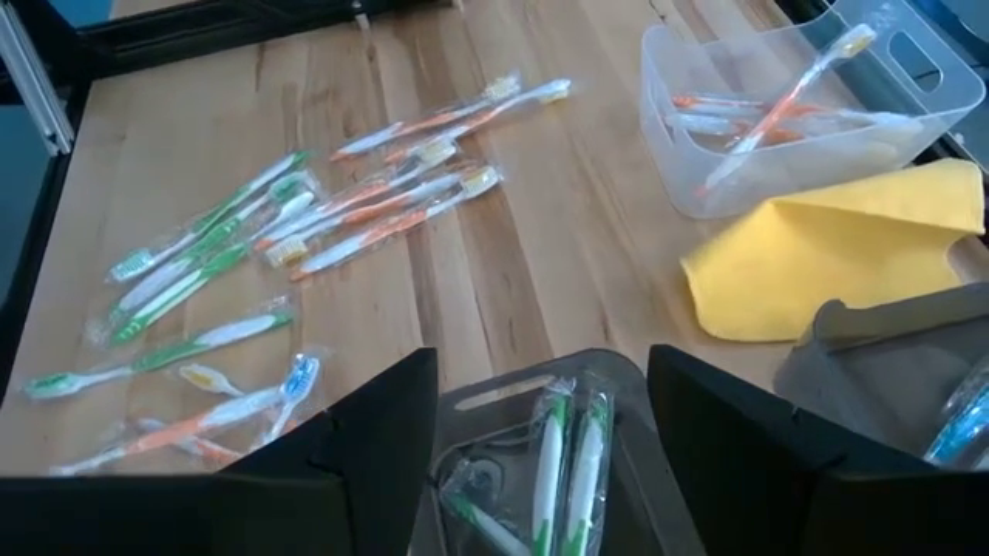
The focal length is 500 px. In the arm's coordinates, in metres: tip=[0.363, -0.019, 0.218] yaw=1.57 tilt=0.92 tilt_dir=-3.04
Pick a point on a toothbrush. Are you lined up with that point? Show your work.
Toothbrush: at (59, 385)
Where the gripper would land, going straight down: (570, 488)
Error right in the picture ≈ -0.362 m
Error up in the picture ≈ 0.081 m
Picture right, in the arm's axes = (cos(yaw), sin(yaw)) = (cos(1.57), sin(1.57)) = (0.001, 1.000)
Picture up, in the arm's axes = (-sin(yaw), cos(yaw)) = (-1.000, 0.001)
Move = error right × picture right + error up × picture up = -0.362 × (0.001, 1.000) + 0.081 × (-1.000, 0.001) = (-0.081, -0.362) m
New position = tip + move = (0.363, -0.019) + (-0.081, -0.362) = (0.282, -0.381) m
Distance to move = √((-0.081)² + (-0.362)²) = 0.371 m
Lined up (within 0.02 m)? 0.371 ≥ 0.02, so no
